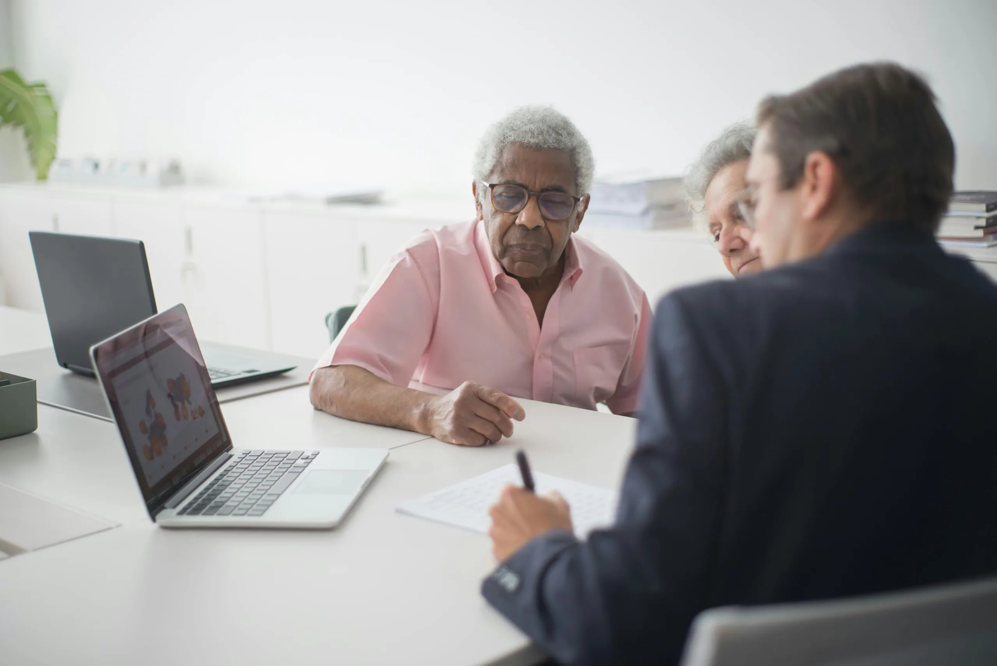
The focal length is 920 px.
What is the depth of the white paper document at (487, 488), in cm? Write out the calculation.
Endpoints: (397, 506), (613, 519)
Real size: about 31.8 cm
Size in the image = sqrt((613 - 397)^2 + (519 - 506)^2) = 216 px
Depth = focal length * real size / size in the image = 920 * 31.8 / 216 = 135.4 cm
